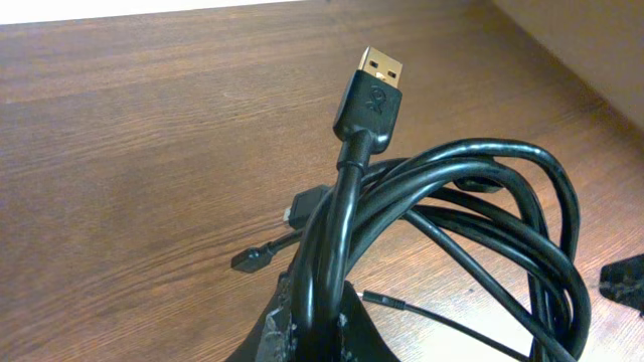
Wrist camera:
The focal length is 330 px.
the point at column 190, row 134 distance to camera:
39.5 cm
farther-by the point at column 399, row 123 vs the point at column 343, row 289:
40.4 cm
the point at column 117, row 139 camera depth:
37.0 cm
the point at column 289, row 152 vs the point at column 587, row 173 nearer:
The point at column 289, row 152
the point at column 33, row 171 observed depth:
33.0 cm
